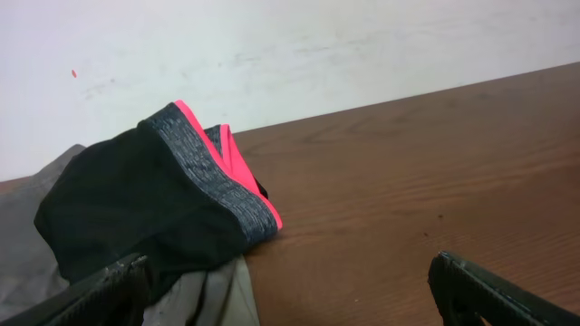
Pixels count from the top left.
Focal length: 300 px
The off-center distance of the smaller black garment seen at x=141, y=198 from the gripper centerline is 130 mm to the left.
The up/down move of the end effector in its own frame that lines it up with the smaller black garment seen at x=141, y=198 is 68 mm down.
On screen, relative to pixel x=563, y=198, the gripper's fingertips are lower.
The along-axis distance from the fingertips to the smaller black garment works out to 144 mm.
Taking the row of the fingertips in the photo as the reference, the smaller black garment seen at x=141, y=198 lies above it.
